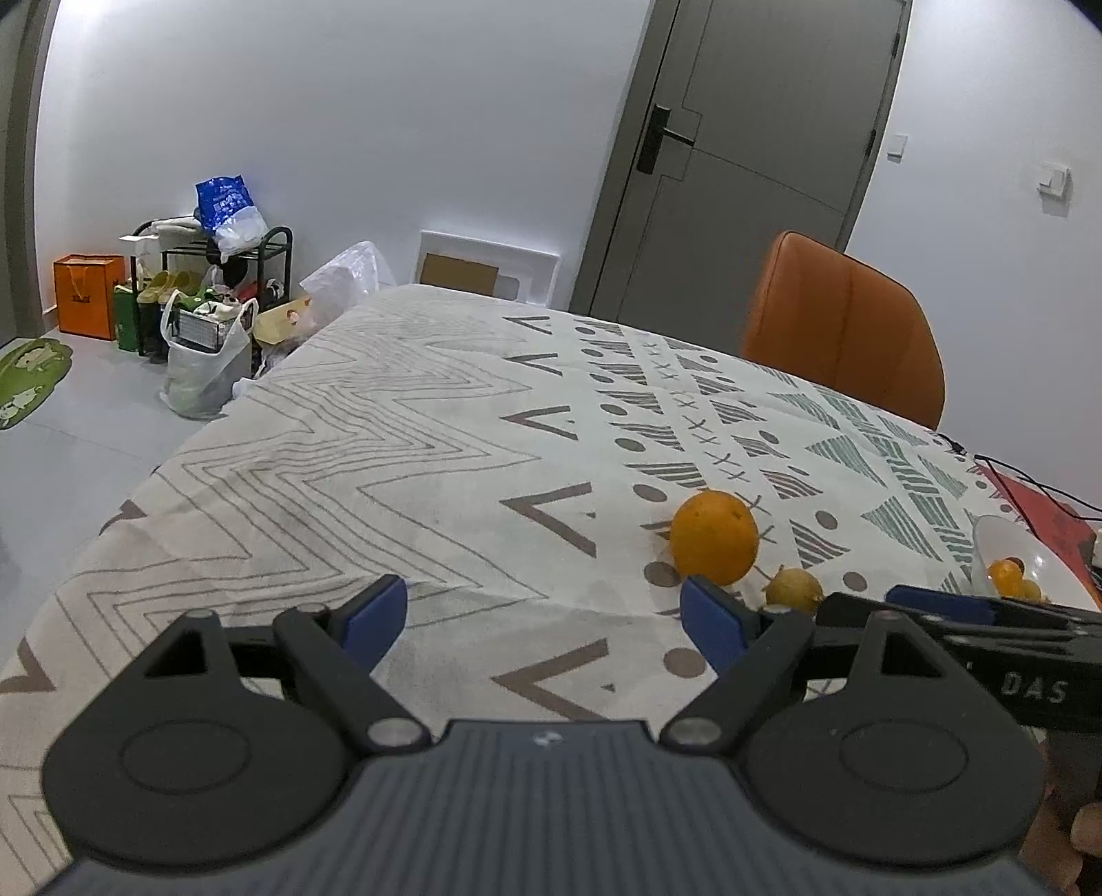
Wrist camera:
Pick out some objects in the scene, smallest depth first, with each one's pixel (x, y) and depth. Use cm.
- small yellow-brown fruit: [797, 588]; 19.6 cm
- orange fruit: [714, 535]; 20.0 cm
- brown leather chair: [819, 314]; 69.8 cm
- white wall switch: [895, 145]; 115.2 cm
- gray door: [780, 104]; 121.8 cm
- white plastic bag: [198, 383]; 125.1 cm
- blue plastic bag: [226, 210]; 125.7 cm
- white plastic bag: [245, 229]; 131.0 cm
- white plastic bag: [346, 281]; 135.1 cm
- black metal rack: [278, 242]; 143.4 cm

